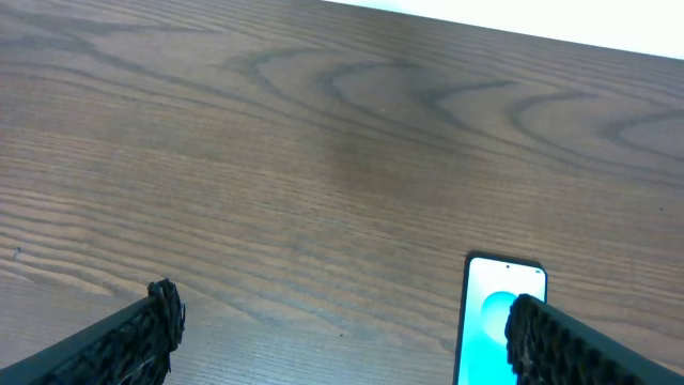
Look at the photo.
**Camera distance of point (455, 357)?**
31.0 cm

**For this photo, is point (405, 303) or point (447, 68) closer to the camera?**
Point (405, 303)

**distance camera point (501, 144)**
36.3 cm

